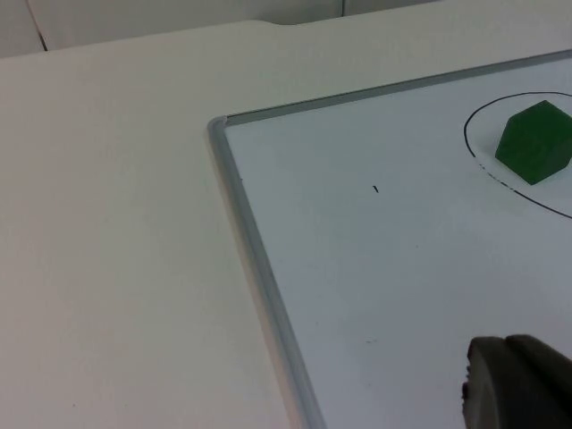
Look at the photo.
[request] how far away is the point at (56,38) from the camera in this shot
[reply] 690mm.
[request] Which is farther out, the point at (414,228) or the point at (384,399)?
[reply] The point at (414,228).
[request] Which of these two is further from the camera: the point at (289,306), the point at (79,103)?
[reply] The point at (79,103).
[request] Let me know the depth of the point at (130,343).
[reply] 422mm.
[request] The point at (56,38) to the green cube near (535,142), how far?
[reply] 569mm.
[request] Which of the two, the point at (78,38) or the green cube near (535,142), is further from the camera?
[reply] The point at (78,38).
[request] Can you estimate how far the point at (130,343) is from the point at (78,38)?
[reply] 451mm.
